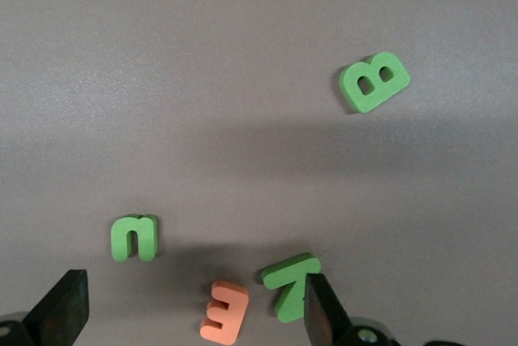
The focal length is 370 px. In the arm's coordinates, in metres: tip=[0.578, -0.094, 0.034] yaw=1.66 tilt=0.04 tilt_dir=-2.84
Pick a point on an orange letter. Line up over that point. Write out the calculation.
Orange letter: at (227, 309)
Going straight down, the gripper lands at: (202, 258)
Offset right in the picture ≈ 0.013 m
Offset up in the picture ≈ -0.026 m
Picture right, in the arm's axes = (cos(yaw), sin(yaw)) = (cos(1.66), sin(1.66)) = (-0.089, 0.996)
Picture up, in the arm's axes = (-sin(yaw), cos(yaw)) = (-0.996, -0.089)
Move = offset right × picture right + offset up × picture up = 0.013 × (-0.089, 0.996) + (-0.026) × (-0.996, -0.089) = (0.025, 0.015) m
Goal = tip + move = (0.578, -0.094) + (0.025, 0.015) = (0.603, -0.079) m
Length of the move = √(0.025² + 0.015²) = 0.029 m
Lined up before moving (within 0.02 m)? 0.029 ≥ 0.02, so no
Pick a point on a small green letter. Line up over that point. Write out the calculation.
Small green letter: at (372, 82)
Going straight down, the gripper lands at: (202, 258)
Offset right in the picture ≈ 0.090 m
Offset up in the picture ≈ 0.094 m
Picture right, in the arm's axes = (cos(yaw), sin(yaw)) = (cos(1.66), sin(1.66)) = (-0.089, 0.996)
Picture up, in the arm's axes = (-sin(yaw), cos(yaw)) = (-0.996, -0.089)
Move = offset right × picture right + offset up × picture up = 0.090 × (-0.089, 0.996) + 0.094 × (-0.996, -0.089) = (-0.102, 0.081) m
Goal = tip + move = (0.578, -0.094) + (-0.102, 0.081) = (0.476, -0.013) m
Length of the move = √((-0.102)² + 0.081²) = 0.130 m
Lined up before moving (within 0.02 m)? 0.130 ≥ 0.02, so no
